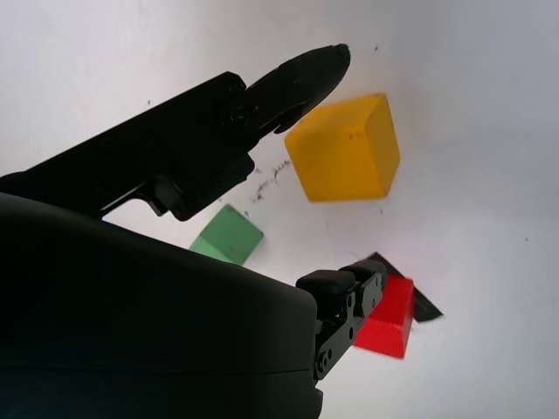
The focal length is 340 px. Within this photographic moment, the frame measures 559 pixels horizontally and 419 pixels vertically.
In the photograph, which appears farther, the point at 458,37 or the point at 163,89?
the point at 163,89

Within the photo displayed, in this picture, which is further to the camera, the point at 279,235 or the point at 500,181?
the point at 279,235

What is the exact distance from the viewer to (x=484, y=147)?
0.677 feet

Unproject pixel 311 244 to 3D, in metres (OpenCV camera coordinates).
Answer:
(0.022, 0.031, 0.310)

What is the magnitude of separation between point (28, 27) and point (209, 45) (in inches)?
7.91

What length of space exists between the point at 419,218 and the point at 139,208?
299mm

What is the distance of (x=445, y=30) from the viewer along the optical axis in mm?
182

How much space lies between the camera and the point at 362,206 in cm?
26.4

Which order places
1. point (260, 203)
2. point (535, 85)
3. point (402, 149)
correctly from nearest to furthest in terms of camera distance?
point (535, 85), point (402, 149), point (260, 203)

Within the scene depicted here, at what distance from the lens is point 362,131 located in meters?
0.175

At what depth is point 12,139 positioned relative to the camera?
439mm

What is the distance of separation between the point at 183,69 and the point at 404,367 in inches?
13.86

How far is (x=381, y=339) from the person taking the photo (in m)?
0.274

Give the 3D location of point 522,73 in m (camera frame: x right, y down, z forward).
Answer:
(0.124, -0.072, 0.179)

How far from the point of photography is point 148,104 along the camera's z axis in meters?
0.301

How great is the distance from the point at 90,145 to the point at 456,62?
0.627 ft

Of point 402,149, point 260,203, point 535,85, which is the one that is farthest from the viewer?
point 260,203

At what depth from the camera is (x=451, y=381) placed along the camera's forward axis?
0.337 meters

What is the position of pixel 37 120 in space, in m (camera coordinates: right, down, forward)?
(-0.285, -0.104, 0.390)

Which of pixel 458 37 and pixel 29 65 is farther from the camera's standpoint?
pixel 29 65

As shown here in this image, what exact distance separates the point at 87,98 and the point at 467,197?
1.140 feet

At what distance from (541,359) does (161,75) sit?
15.15 inches

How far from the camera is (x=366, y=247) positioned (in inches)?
11.22
